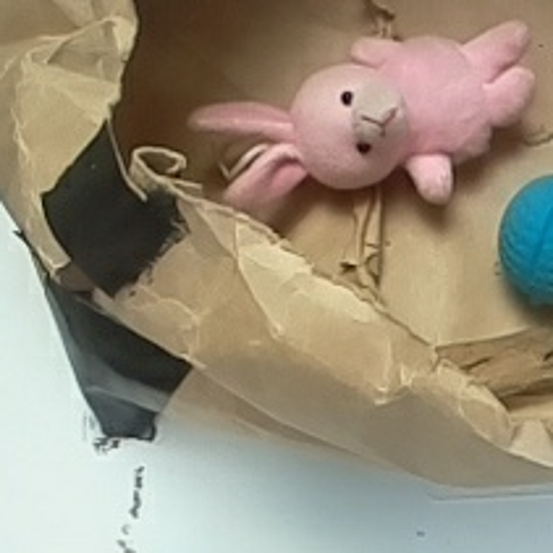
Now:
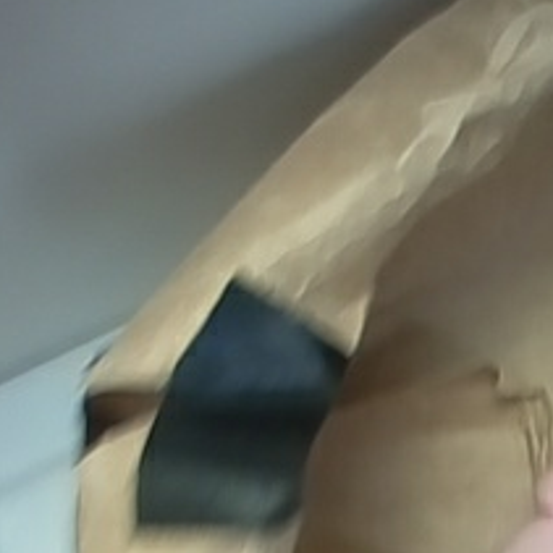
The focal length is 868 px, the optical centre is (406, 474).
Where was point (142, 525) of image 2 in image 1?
out of view
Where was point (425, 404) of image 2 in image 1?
[312, 1]
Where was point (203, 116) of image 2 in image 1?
out of view
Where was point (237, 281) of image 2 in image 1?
out of view
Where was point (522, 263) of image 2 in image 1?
out of view
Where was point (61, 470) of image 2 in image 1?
out of view
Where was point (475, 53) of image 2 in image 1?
out of view
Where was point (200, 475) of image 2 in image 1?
out of view
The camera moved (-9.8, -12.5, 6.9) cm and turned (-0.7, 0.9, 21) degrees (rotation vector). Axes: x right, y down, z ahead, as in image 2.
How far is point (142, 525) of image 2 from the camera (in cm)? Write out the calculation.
Match in image 1: out of view, so can't triangulate
Depth ≈ 11.5 cm
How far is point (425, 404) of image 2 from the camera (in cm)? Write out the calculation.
Match in image 1: (312, 1)
Lens distortion: too large to triangulate
Depth ≈ 21.8 cm
